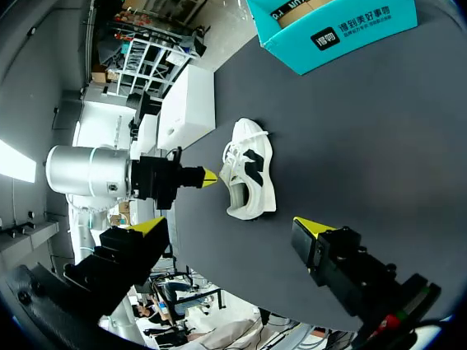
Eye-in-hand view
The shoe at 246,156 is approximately thirteen centimetres in width.
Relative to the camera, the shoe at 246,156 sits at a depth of forty-four centimetres.
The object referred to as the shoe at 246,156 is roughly twenty-eight centimetres long.
